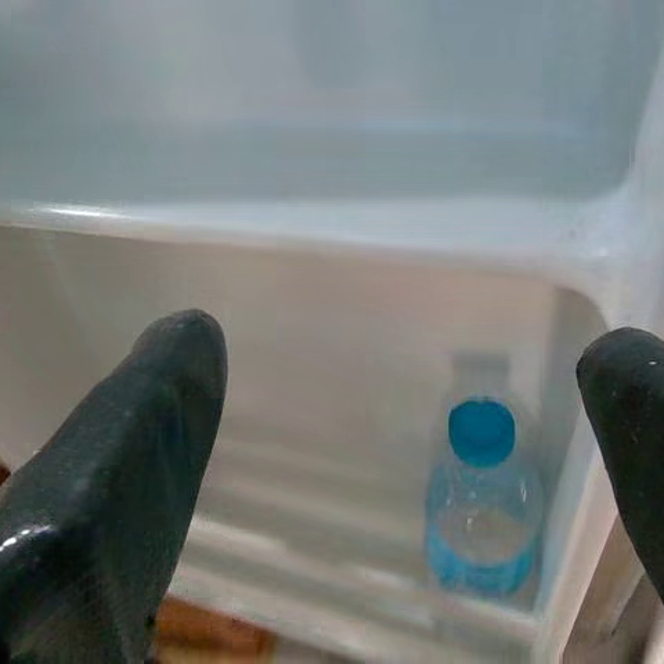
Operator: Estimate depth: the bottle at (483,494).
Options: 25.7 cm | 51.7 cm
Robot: 25.7 cm
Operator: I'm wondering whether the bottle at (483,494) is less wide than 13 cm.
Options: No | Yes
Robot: Yes
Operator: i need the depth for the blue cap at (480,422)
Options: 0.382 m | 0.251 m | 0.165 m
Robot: 0.251 m
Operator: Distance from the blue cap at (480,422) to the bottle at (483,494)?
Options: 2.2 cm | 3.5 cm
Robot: 3.5 cm
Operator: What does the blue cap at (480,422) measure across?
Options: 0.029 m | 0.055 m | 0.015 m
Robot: 0.029 m
